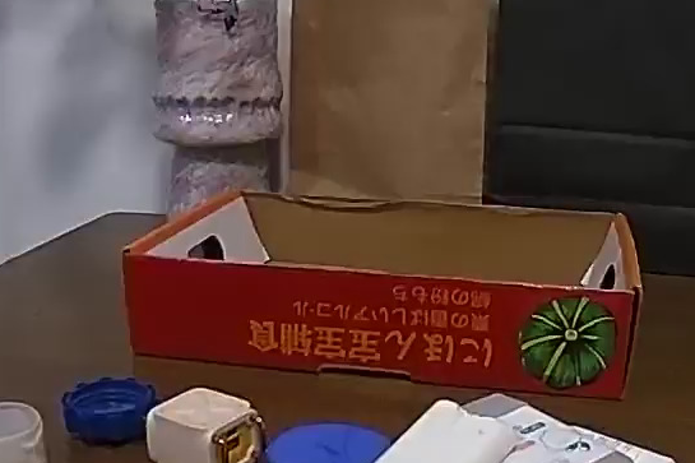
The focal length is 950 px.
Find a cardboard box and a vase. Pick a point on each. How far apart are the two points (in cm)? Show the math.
Cardboard box: at (425, 291), depth ≈ 57.6 cm
Vase: at (219, 49), depth ≈ 89.1 cm
Offset in the image plane ≈ 30.0 cm
Depth offset = 89.1 - 57.6 = 31.5 cm
Total distance = √(offset in the image plane² + depth offset²) = √(30.0² + 31.5²) = 43.5 cm
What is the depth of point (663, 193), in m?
0.858
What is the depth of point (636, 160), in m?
0.857
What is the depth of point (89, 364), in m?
0.611
